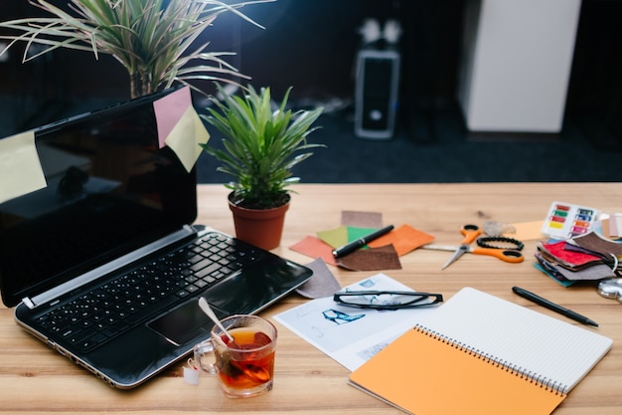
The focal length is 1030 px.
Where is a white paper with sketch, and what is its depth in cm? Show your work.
Location: (354, 323)
Endpoints: (278, 321), (437, 306)
Apparent size = √((437 - 278)² + (321 - 306)²) = 160 px
Physical size ≈ 20.8 cm
Depth = focal length · physical size / apparent size = 1030 · 20.8 / 160 = 133.9 cm
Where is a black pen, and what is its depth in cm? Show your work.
Location: (553, 307)
Endpoints: (512, 288), (597, 325)
Apparent size = √((597 - 512)² + (325 - 288)²) = 93 px
Physical size ≈ 12.7 cm
Depth = focal length · physical size / apparent size = 1030 · 12.7 / 93 = 140.7 cm
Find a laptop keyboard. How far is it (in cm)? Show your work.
Location: (147, 291)
Endpoints: (48, 330), (248, 245)
Apparent size = √((248 - 48)² + (330 - 245)²) = 217 px
Physical size ≈ 29.2 cm
Depth = focal length · physical size / apparent size = 1030 · 29.2 / 217 = 138.6 cm
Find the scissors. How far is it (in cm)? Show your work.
Location: (467, 247)
Endpoints: (424, 245), (522, 254)
Apparent size = √((522 - 424)² + (254 - 245)²) = 98 px
Physical size ≈ 14.7 cm
Depth = focal length · physical size / apparent size = 1030 · 14.7 / 98 = 154.5 cm
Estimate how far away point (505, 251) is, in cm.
154.3
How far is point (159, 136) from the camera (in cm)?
148.1
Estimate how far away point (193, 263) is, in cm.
145.8
